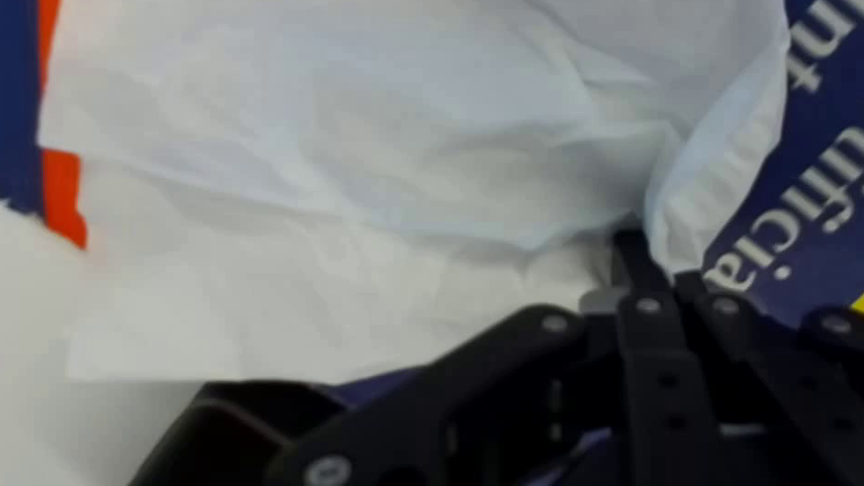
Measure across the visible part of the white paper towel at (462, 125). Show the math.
Actual span: about 16.8 cm
Opposite edges: (41, 125), (779, 125)
Apparent span = 779 - 41 = 738 px
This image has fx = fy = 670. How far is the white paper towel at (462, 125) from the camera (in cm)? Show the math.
Depth = focal length * actual span / apparent span = 670 * 16.8 / 738 = 15.3 cm
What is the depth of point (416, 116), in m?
0.158
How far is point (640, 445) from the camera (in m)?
0.083
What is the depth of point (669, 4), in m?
0.145
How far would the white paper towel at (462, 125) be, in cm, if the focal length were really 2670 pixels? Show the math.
Depth = focal length * actual span / apparent span = 2670 * 16.8 / 738 = 60.8 cm
